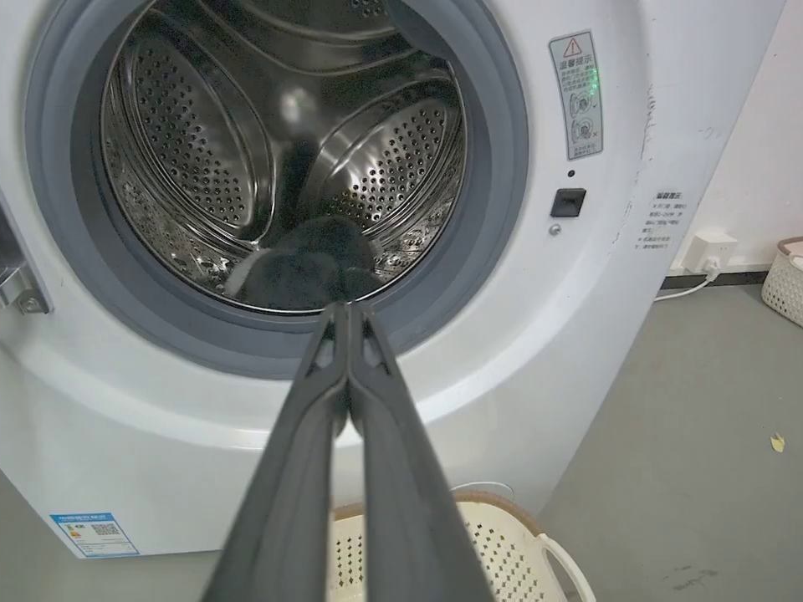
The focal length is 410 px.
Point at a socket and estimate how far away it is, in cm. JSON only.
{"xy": [713, 243], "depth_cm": 93.8}
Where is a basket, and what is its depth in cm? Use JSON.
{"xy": [516, 548], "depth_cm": 44.0}
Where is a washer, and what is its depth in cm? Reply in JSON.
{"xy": [568, 99], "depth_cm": 26.1}
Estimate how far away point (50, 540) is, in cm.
54.5
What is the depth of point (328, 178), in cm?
67.2
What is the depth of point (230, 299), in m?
0.437
